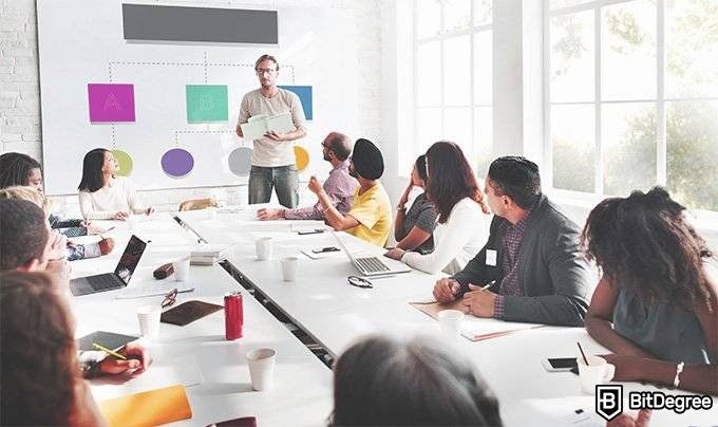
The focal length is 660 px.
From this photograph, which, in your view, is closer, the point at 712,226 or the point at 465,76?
the point at 712,226

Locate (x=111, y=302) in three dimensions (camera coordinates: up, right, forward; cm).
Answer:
(-35, -97, 260)

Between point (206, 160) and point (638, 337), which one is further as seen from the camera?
point (206, 160)

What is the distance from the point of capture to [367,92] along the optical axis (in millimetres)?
7211

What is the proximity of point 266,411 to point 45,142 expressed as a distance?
201 inches

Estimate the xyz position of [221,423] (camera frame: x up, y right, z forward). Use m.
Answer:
(-0.47, -0.31, 1.50)

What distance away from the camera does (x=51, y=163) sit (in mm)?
5891

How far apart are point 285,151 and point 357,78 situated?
5.18 feet

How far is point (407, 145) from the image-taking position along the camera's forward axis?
7.01 m

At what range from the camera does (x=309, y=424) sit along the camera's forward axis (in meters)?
1.53

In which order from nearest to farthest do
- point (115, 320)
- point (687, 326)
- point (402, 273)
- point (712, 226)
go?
point (687, 326) < point (115, 320) < point (402, 273) < point (712, 226)

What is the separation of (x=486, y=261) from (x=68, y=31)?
4708 millimetres

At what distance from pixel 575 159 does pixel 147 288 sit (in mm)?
3118

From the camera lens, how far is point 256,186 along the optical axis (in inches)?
235

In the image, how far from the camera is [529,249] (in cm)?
252

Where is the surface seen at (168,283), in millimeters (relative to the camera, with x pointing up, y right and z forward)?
(-304, -824, 2865)

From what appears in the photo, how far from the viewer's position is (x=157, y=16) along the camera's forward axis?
619 centimetres

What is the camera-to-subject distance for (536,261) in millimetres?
2490

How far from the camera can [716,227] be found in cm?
362

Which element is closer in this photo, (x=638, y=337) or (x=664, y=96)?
(x=638, y=337)

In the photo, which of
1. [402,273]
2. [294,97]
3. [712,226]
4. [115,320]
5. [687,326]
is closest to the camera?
[687,326]

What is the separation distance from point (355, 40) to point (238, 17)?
1.28m

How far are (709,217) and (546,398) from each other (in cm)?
266
